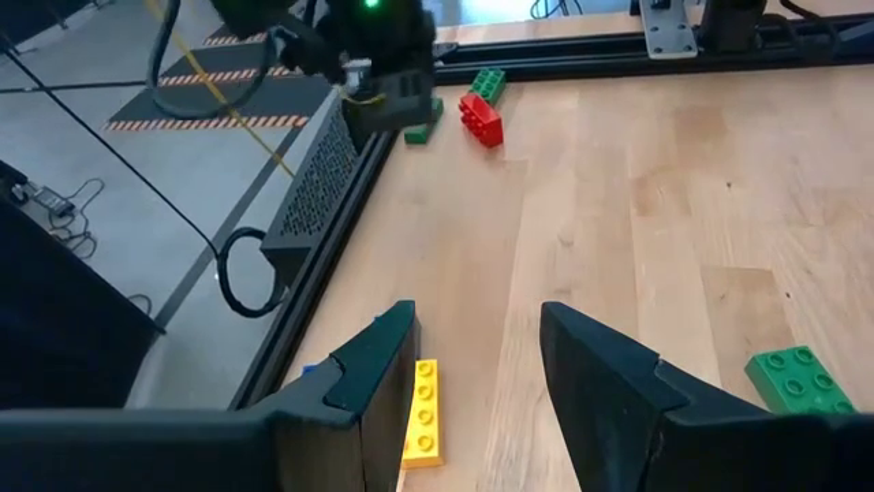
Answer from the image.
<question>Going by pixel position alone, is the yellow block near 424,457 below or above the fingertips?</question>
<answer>In the frame, the yellow block near 424,457 is below the fingertips.</answer>
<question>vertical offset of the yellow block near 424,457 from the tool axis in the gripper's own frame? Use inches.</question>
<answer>It's 5.9 in down in the gripper's frame.</answer>
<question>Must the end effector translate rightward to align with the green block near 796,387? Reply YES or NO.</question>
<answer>YES</answer>
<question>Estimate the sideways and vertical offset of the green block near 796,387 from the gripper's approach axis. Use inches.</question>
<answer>Go 7.6 in right and 4.1 in down.</answer>
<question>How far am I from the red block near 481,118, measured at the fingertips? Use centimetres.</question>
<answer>About 38.8 cm from the red block near 481,118.</answer>
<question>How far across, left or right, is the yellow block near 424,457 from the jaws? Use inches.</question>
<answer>Estimate: 0.8 in left.</answer>
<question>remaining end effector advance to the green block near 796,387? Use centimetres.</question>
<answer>Around 11.2 cm to go.</answer>
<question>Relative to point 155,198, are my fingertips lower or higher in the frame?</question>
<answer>In the frame, the fingertips appear lower than point 155,198.</answer>
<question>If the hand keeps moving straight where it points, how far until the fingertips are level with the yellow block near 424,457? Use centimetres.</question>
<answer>10.9 cm along the approach axis.</answer>
